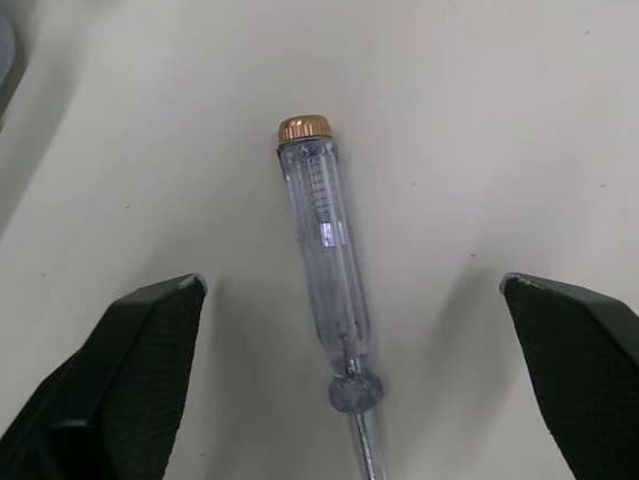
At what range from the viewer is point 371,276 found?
4.25 inches

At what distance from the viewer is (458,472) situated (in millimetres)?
107

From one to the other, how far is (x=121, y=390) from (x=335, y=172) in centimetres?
6.7

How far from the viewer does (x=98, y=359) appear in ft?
0.204

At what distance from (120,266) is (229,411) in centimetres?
4.4

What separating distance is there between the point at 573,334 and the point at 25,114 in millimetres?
128

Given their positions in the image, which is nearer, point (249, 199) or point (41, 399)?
point (41, 399)

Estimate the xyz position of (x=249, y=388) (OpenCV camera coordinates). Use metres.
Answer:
(-0.017, 0.037, 0.108)

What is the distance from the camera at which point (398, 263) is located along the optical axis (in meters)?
0.107

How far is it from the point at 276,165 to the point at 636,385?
0.081 m

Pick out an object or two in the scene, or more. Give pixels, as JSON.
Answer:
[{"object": "clear screwdriver", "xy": [327, 246]}]

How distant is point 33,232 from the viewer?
0.109 m

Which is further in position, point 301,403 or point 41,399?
point 301,403

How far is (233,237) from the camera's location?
0.107m

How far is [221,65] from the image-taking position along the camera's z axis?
4.23 inches

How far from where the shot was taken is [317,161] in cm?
10.5

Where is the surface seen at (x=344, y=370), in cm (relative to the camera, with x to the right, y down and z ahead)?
(0.6, 3.2, 10.6)

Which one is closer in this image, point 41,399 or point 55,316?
point 41,399
